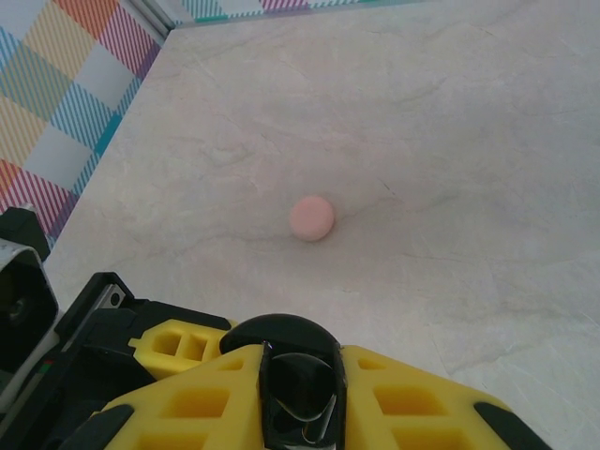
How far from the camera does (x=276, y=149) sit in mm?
470

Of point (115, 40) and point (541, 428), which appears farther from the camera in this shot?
point (115, 40)

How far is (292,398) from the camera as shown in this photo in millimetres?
92

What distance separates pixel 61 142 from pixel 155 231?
11.68 inches

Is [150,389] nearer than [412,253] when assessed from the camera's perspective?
Yes

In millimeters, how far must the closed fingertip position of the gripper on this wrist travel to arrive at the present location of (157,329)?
80

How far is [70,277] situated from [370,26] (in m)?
0.561

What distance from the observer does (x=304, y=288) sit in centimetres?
38.1

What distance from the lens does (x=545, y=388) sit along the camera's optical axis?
267 mm

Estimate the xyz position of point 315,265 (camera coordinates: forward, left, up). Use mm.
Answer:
(385, -21, -41)

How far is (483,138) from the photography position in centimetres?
35.7

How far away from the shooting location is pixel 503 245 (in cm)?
31.4

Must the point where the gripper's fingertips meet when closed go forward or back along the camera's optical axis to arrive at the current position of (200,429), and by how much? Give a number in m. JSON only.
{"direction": "back", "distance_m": 0.036}

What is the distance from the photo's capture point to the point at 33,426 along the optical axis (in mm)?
119

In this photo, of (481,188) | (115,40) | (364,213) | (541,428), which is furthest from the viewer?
(115,40)

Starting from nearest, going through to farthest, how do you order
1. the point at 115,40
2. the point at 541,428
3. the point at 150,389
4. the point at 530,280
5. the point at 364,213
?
the point at 150,389
the point at 541,428
the point at 530,280
the point at 364,213
the point at 115,40

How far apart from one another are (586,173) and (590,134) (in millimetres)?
39

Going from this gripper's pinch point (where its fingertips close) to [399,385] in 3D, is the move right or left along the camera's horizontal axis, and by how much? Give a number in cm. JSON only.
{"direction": "right", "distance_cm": 1.8}

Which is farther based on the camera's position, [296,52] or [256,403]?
[296,52]

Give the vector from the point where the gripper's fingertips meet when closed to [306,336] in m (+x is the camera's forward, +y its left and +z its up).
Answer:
(0.031, -0.002, -0.002)

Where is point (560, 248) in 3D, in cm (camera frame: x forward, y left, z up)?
(29.5, -21.4, -1.8)

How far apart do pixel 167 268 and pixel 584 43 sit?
514 millimetres

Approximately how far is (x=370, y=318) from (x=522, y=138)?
220mm

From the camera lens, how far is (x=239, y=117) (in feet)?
1.721

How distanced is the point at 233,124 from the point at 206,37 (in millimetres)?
230

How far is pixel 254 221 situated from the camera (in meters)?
0.442

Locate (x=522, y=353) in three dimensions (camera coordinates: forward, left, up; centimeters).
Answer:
(28.0, -17.4, -9.8)
